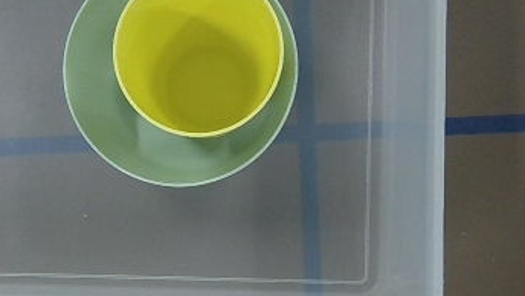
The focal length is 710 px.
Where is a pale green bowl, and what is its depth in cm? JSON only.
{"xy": [136, 147], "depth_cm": 37.2}
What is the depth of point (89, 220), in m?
0.404
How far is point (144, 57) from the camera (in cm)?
35.7
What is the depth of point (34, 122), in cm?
40.5
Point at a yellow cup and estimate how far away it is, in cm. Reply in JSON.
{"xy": [197, 37], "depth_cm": 38.3}
